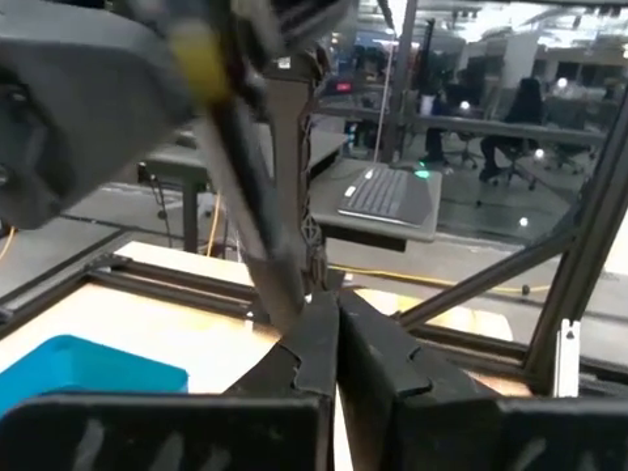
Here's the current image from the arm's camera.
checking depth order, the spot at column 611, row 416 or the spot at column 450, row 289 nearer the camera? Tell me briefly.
Looks like the spot at column 611, row 416.
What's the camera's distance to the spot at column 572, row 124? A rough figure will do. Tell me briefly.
About 324 cm from the camera.
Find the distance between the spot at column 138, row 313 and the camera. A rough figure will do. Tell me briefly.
Roughly 66 cm.
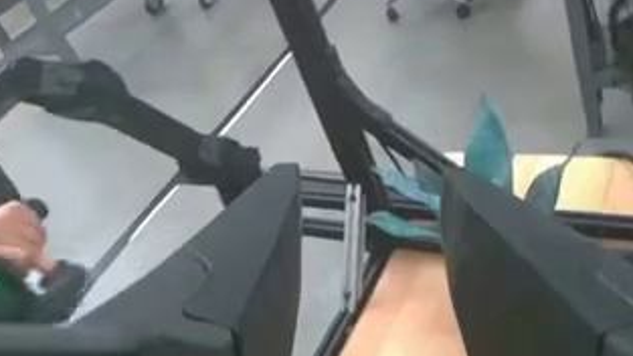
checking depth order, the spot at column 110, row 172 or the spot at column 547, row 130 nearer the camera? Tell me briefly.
Looks like the spot at column 547, row 130.
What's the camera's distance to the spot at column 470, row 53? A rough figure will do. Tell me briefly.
About 292 cm from the camera.
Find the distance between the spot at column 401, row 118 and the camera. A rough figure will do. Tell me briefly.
Roughly 273 cm.
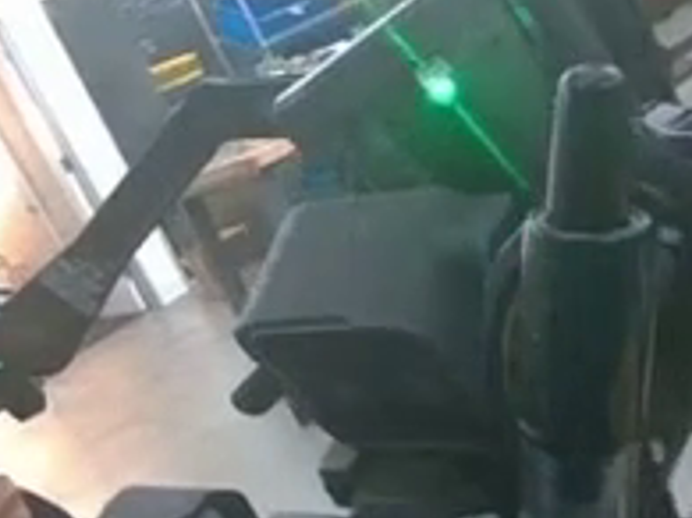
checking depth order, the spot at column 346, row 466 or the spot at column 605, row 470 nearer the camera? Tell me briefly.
Looks like the spot at column 605, row 470.
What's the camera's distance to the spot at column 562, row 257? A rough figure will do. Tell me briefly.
About 8 cm from the camera.
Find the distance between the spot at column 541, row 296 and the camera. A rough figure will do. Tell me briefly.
Roughly 9 cm.
